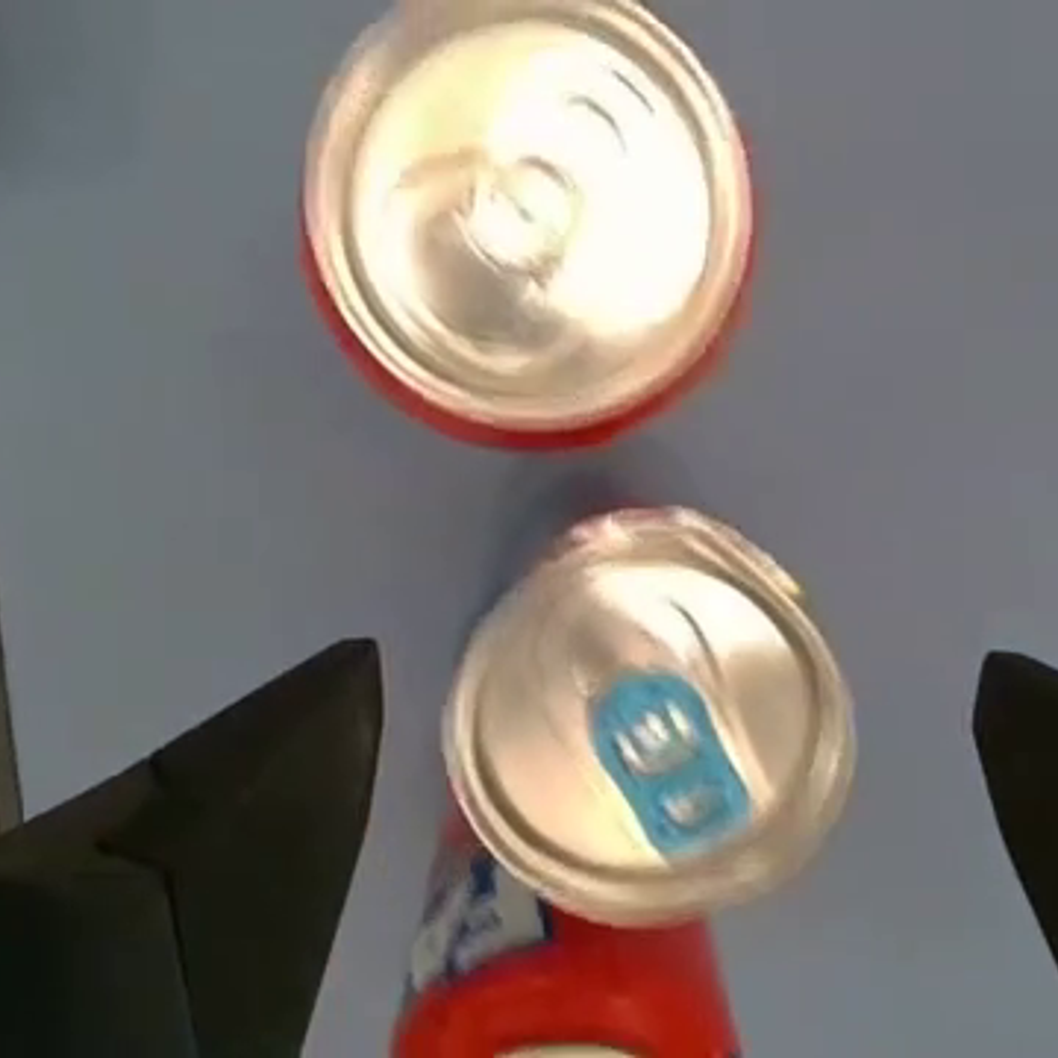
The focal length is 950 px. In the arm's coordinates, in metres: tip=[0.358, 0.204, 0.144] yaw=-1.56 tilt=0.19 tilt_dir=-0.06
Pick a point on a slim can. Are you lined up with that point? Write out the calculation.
Slim can: at (633, 721)
Where the gripper would land: (672, 641)
Offset right in the image ≈ -0.005 m
Offset up in the image ≈ -0.011 m
Image right, in the arm's axes = (cos(yaw), sin(yaw)) = (cos(-1.56), sin(-1.56)) = (0.011, -1.000)
Image up, in the arm's axes = (-sin(yaw), cos(yaw)) = (1.000, 0.011)
Move = offset right · image right + offset up · image up = -0.005 · (0.011, -1.000) + (-0.011) · (1.000, 0.011) = (-0.011, 0.005) m
Target = tip + move = (0.358, 0.204) + (-0.011, 0.005) = (0.347, 0.209) m
Length of the move = √((-0.011)² + 0.005²) = 0.012 m
Lined up (within 0.02 m)? 0.012 < 0.02, so yes
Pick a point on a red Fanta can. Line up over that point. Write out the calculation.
Red Fanta can: at (533, 218)
Where the gripper would land: (672, 641)
Offset right in the image ≈ -0.018 m
Offset up in the image ≈ 0.056 m
Image right, in the arm's axes = (cos(yaw), sin(yaw)) = (cos(-1.56), sin(-1.56)) = (0.011, -1.000)
Image up, in the arm's axes = (-sin(yaw), cos(yaw)) = (1.000, 0.011)
Move = offset right · image right + offset up · image up = -0.018 · (0.011, -1.000) + 0.056 · (1.000, 0.011) = (0.056, 0.019) m
Target = tip + move = (0.358, 0.204) + (0.056, 0.019) = (0.414, 0.223) m
Length of the move = √(0.056² + 0.019²) = 0.059 m
Lined up to begin with (within 0.02 m)? 0.059 ≥ 0.02, so no
